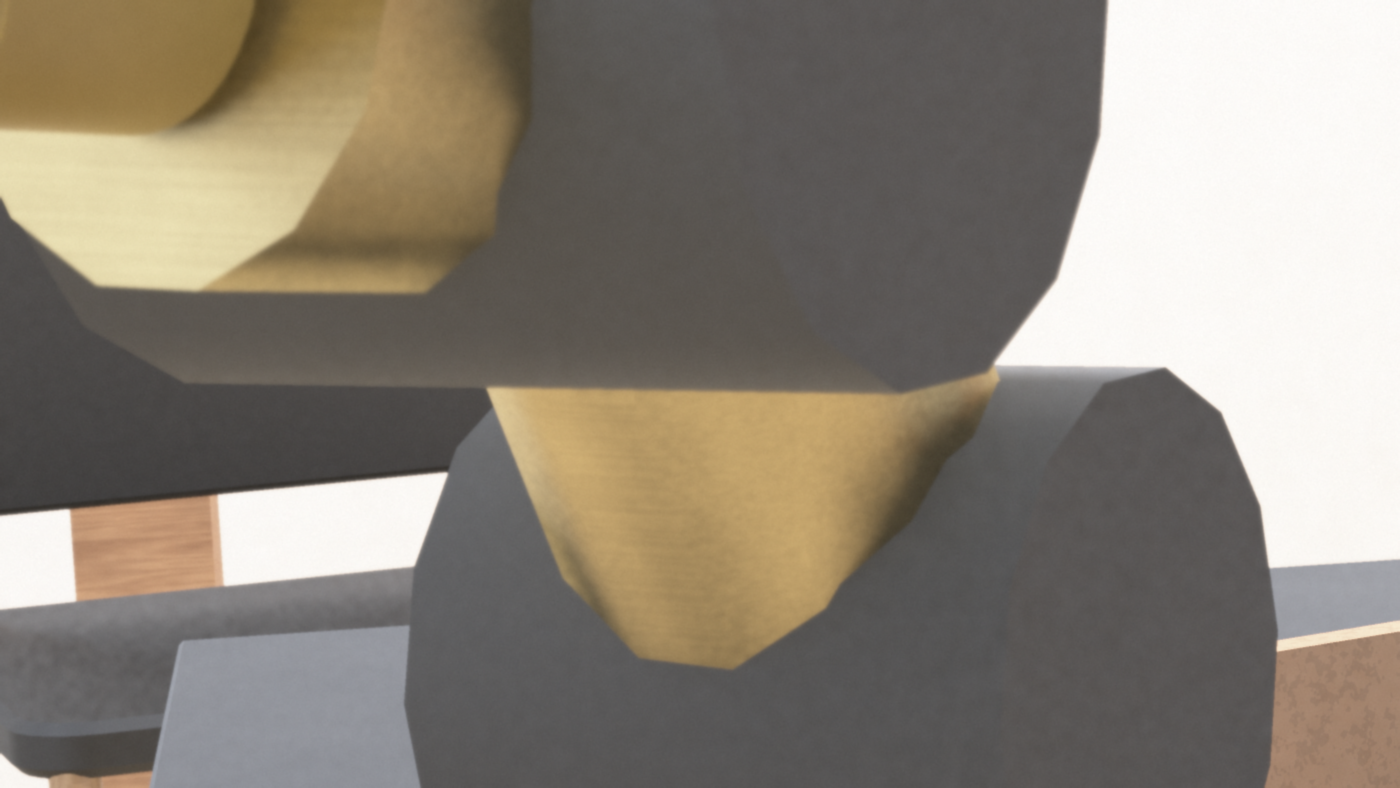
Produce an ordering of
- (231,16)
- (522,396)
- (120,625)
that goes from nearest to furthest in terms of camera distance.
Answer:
(231,16) < (522,396) < (120,625)

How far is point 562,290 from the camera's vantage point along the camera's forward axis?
0.549 m

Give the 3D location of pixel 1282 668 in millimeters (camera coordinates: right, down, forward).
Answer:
(150, 71, 1152)

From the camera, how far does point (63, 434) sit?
107.06 inches

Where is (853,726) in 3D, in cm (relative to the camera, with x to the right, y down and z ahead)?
(2.4, 5.2, 70.0)

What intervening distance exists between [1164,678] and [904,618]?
60 millimetres

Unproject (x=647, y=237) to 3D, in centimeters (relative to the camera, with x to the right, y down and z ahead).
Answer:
(-0.6, -1.9, 53.5)

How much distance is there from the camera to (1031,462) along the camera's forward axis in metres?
0.700

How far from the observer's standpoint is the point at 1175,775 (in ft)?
2.428

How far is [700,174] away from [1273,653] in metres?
0.277

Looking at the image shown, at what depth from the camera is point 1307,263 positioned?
423.1cm

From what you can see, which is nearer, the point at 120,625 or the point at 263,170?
the point at 263,170

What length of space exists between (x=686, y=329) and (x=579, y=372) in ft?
0.100

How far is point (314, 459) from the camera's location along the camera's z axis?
2.770 meters

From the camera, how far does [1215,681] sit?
2.470 feet

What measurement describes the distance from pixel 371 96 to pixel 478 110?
0.018 m

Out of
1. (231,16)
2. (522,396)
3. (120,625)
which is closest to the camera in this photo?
(231,16)

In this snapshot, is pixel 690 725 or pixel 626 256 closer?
pixel 626 256

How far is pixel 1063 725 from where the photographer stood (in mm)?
705

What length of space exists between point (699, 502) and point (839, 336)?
0.157 m

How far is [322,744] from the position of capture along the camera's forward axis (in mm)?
1493

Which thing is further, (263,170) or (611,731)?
(611,731)

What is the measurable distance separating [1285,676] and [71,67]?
2.275ft
